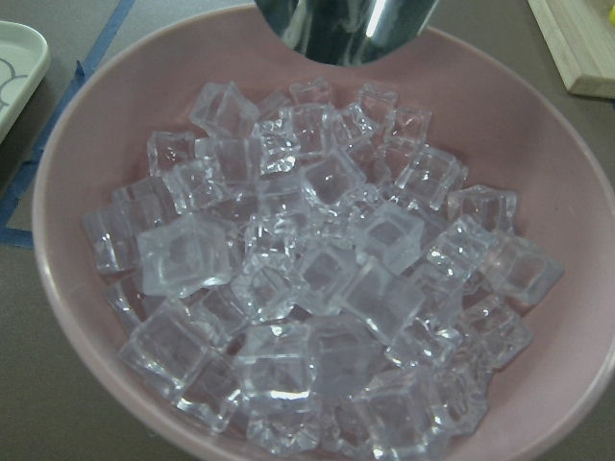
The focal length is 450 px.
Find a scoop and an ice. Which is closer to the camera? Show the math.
Scoop: at (340, 33), depth: about 15.4 cm
Ice: at (223, 110), depth: about 20.7 cm
Compare the depths: 15.4 < 20.7
Closer to the camera: scoop
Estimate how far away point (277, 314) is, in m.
0.16
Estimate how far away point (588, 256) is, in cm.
16.9
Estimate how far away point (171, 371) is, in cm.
13.9
